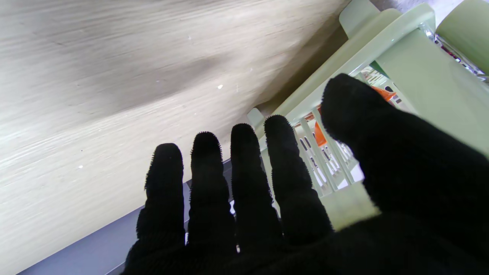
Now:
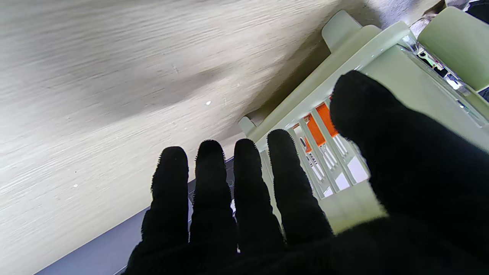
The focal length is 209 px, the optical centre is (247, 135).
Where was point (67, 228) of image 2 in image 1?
[71, 215]
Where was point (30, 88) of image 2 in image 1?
[39, 43]
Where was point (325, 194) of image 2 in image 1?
[339, 187]
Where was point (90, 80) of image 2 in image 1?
[102, 42]
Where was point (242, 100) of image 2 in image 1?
[253, 88]
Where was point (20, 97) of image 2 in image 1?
[27, 52]
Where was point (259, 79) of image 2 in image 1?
[272, 65]
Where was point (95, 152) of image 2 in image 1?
[103, 130]
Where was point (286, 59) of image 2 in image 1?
[301, 45]
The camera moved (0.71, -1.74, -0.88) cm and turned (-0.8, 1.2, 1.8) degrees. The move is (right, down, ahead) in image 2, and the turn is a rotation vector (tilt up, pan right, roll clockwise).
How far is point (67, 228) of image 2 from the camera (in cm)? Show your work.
Match in image 1: (71, 215)
Lens distortion: small
With the camera's turn undone = (71, 215) rotated by (0.8, -1.2, -1.8) degrees = (67, 219)
Disparity in y = 219 - 228 = -9 px, too small to triangulate
Estimated depth ~ 30.2 cm
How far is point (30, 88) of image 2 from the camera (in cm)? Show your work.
Match in image 1: (39, 43)
Lens distortion: too large to triangulate
Estimated depth ~ 9.9 cm
